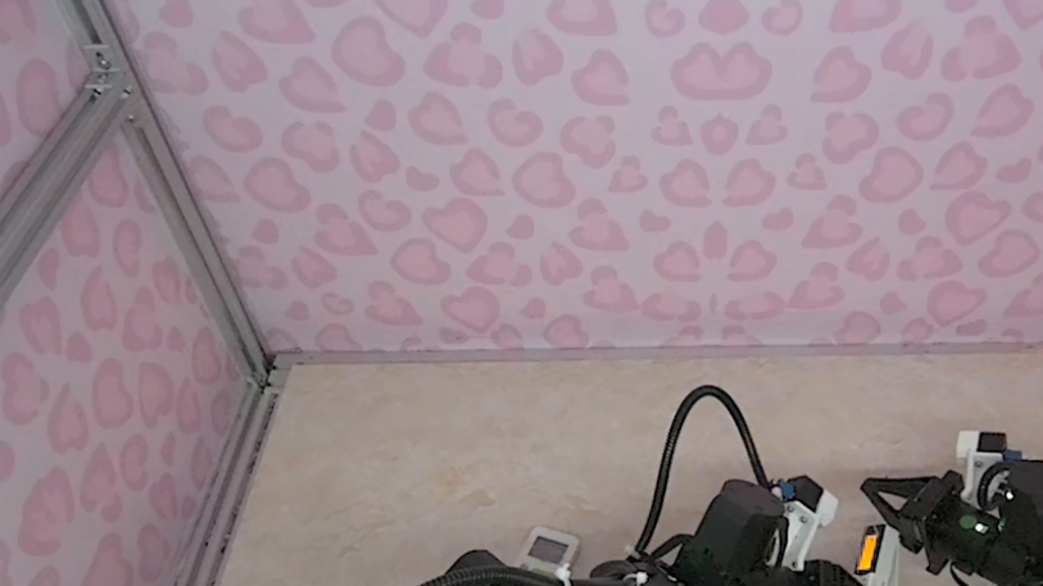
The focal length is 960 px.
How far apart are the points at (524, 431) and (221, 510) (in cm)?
36.0
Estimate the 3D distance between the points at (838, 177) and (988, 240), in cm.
20.9
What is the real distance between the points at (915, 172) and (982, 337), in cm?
28.6
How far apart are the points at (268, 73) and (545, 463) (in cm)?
50.0
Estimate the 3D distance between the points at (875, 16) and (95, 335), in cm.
82.6
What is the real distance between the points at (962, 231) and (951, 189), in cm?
6.8
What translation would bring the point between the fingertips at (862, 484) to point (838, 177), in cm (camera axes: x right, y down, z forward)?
-1.1, -33.9, 7.8
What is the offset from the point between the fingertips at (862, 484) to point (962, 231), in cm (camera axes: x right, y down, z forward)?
14.7, -29.2, 14.2
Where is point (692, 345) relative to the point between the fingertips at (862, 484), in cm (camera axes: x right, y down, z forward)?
-17.0, -16.9, 26.5
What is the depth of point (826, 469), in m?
1.119
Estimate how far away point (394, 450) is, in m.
1.141
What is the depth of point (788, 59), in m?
0.975
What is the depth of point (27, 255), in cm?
78.3
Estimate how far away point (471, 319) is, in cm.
122.5
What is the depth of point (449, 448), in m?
1.141
